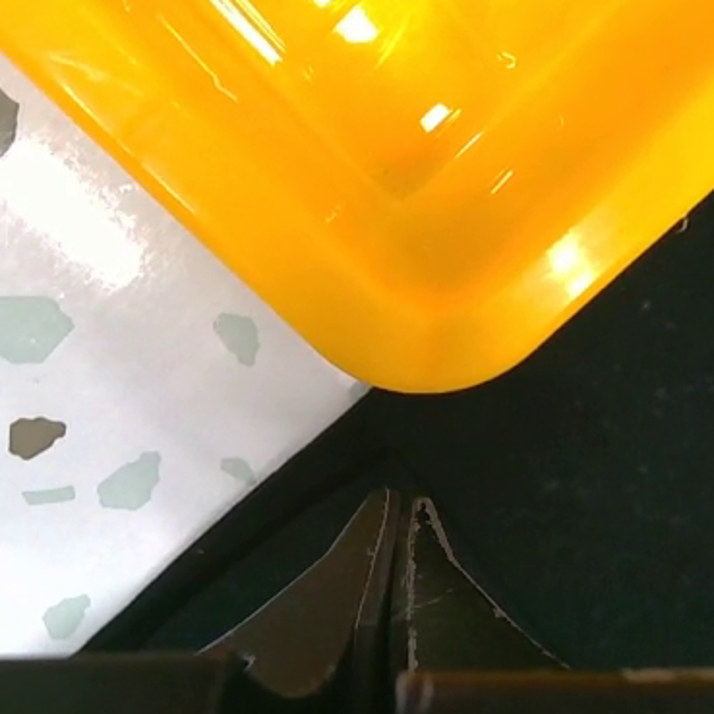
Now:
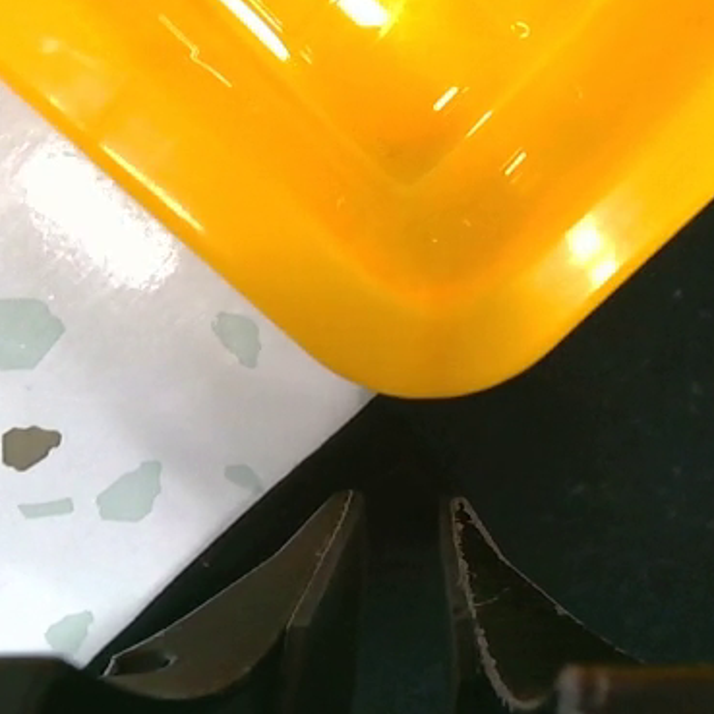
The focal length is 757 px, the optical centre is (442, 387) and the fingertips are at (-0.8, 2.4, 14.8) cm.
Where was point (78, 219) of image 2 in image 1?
[91, 223]
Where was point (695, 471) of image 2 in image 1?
[660, 470]
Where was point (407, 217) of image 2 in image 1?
[401, 229]
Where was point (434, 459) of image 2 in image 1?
[418, 455]
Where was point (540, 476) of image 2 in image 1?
[516, 472]
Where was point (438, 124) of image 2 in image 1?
[430, 145]
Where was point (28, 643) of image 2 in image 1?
[26, 628]
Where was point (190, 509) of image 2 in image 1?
[186, 499]
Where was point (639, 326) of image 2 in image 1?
[608, 333]
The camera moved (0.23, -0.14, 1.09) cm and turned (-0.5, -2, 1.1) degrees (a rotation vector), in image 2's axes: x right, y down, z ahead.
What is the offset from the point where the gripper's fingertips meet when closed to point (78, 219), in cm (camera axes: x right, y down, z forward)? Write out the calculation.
Match in image 1: (91, 223)
Lens distortion: small
With the camera's turn undone = (91, 223) rotated by (0.5, 2, -1.1) degrees = (119, 225)
Shift in x = 119 − 78 = 41 px
Pixels from centre = 119 − 442 = -323 px
Depth = (focal length × move right − pixels from centre × move ahead) ÷ shift = (757 × 0.23 − (-323) × 1.09) ÷ 41 = (174.11 − (-352.07)) ÷ 41 = 526.18 ÷ 41 = 12.8 cm
Right of the camera = (x − centre x) × depth ÷ focal length = (78 − 442) × 12.8 ÷ 757 = -6.2 cm
Down from the camera = (y − centre y) × depth ÷ focal length = (219 − 387) × 12.8 ÷ 757 = -2.8 cm
Offset = (right, down, depth) − fingertips = (-6.2, -2.8, 12.8) − (-0.8, 2.4, 14.8) = (-5.4, -5.2, -2.0) cm
If I closed now, would that point be between the fingertips? no
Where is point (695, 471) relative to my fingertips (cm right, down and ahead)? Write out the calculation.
Match in image 1: (660, 470)
Lens distortion: small
With the camera's turn undone = (660, 470) rotated by (0.5, 2, -1.1) degrees = (690, 460)
Shift in y = 460 − 471 = -11 px
Pixels from centre = 460 − 387 = 73 px
Depth = (focal length × move down − pixels from centre × move ahead) ÷ shift = (757 × (-0.14) − 73 × 1.09) ÷ (-11) = (-105.98 − 79.57) ÷ (-11) = -185.55 ÷ (-11) = 16.9 cm
Right of the camera = (x − centre x) × depth ÷ focal length = (695 − 442) × 16.9 ÷ 757 = 5.6 cm
Down from the camera = (y − centre y) × depth ÷ focal length = (471 − 387) × 16.9 ÷ 757 = 1.9 cm
Offset = (right, down, depth) − fingertips = (5.6, 1.9, 16.9) − (-0.8, 2.4, 14.8) = (6.4, -0.5, 2.1) cm
If I closed now, would that point be between the fingertips? no
